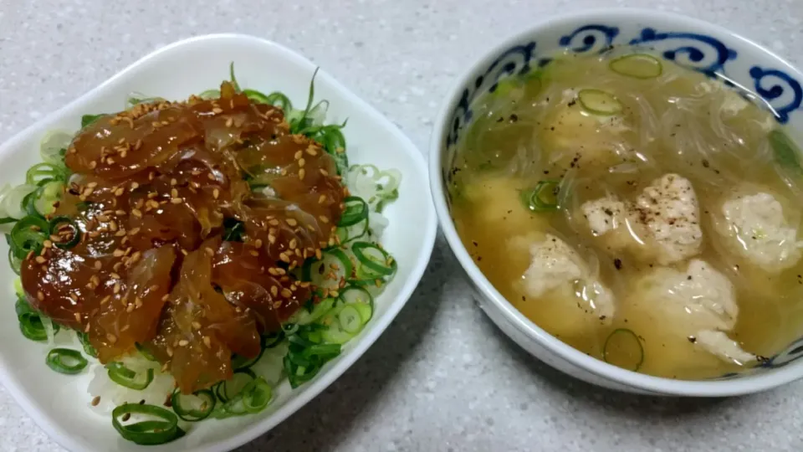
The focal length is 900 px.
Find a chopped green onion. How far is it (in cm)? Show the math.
Pixel: (147, 426)
Opposite edges: (112, 418), (183, 432)
Apparent span = sqrt((183 - 112)^2 + (432 - 418)^2) = 72 px
Actual span ≈ 2.0 cm
Distance = focal length * actual span / apparent span = 900 * 2.0 / 72 = 25.0 cm
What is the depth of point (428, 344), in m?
0.274
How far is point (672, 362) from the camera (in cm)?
23.5
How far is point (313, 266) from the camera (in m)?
0.275
